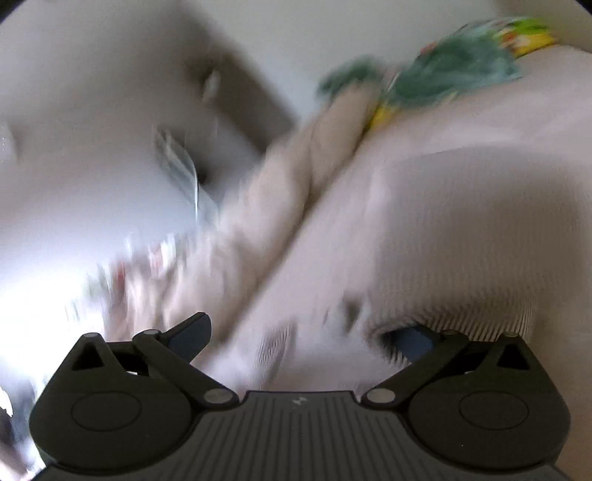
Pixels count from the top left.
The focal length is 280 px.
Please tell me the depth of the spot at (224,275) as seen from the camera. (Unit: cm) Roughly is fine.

58 centimeters

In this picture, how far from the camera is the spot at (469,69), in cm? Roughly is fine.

70 centimeters

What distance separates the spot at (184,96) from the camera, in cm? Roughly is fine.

302 centimeters

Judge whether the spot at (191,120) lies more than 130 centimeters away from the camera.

yes

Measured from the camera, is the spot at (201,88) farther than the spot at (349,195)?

yes

